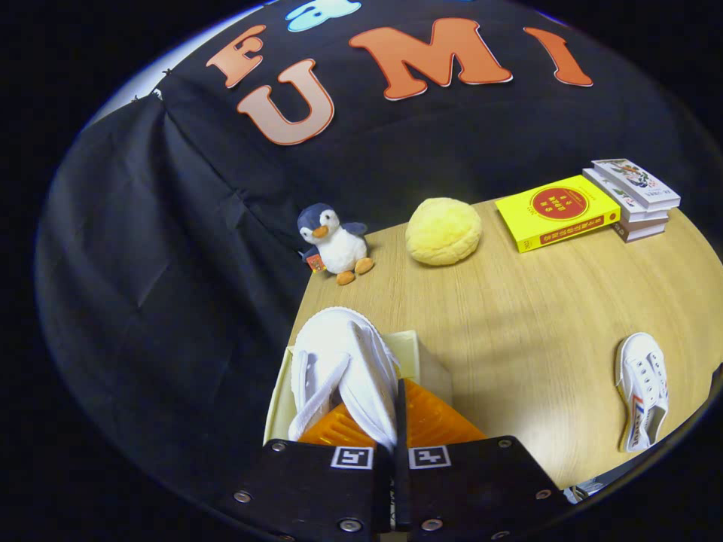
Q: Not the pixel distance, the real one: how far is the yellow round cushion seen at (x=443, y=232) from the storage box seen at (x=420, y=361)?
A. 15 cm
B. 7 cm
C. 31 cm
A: C.
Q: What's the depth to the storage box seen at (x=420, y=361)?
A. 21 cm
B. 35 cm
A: A.
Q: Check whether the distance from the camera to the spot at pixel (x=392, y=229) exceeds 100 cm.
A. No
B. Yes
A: A.
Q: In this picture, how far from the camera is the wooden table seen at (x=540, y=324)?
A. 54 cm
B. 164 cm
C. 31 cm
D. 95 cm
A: C.
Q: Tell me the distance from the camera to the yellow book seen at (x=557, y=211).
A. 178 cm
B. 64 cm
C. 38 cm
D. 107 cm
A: C.
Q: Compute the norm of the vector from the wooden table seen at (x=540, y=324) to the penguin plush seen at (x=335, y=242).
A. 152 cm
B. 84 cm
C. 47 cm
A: C.
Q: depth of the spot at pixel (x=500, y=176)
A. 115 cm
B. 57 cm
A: B.
